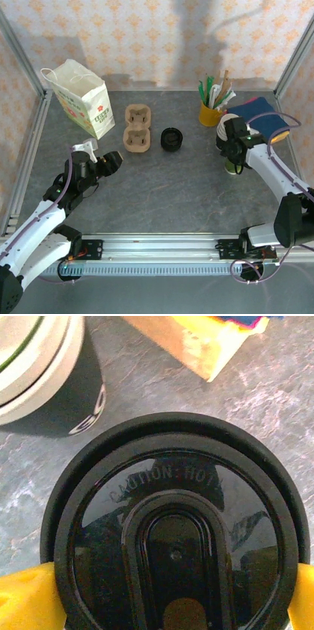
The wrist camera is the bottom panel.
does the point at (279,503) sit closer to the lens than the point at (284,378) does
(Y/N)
Y
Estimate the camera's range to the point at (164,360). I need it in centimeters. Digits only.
21.0
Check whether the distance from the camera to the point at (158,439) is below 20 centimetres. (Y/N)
Y
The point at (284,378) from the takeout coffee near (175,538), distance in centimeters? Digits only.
17.4
